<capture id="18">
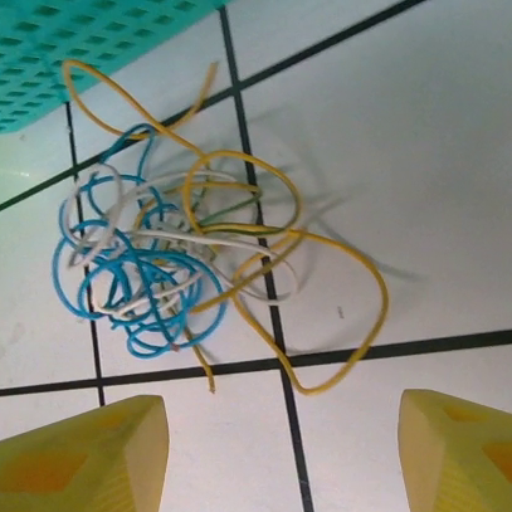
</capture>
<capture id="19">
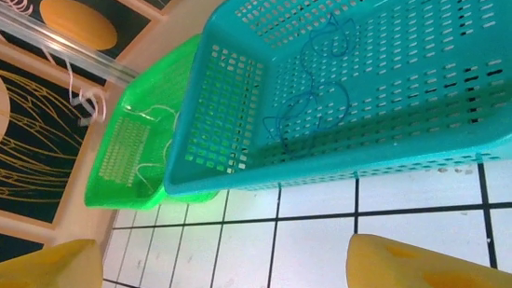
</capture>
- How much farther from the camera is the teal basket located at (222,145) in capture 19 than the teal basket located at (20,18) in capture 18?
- 307 millimetres
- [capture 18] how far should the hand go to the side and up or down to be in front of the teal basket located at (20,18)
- left: 78 millimetres and up: 65 millimetres
